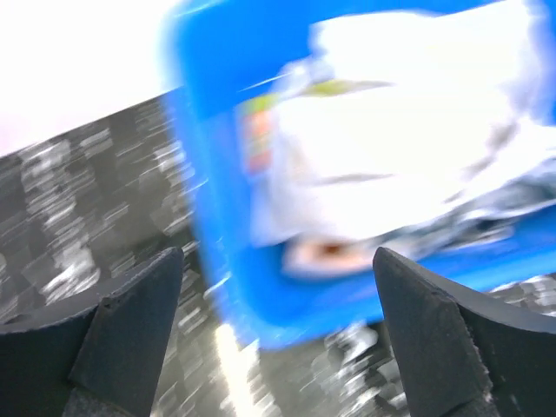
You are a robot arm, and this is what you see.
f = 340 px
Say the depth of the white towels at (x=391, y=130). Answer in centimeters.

31.4 cm

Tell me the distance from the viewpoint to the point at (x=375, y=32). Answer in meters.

0.352 m

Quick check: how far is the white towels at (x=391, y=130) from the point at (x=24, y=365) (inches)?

12.3 in

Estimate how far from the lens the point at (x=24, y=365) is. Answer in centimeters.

5.7 cm

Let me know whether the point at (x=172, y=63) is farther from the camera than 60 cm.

No

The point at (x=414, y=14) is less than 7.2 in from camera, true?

No

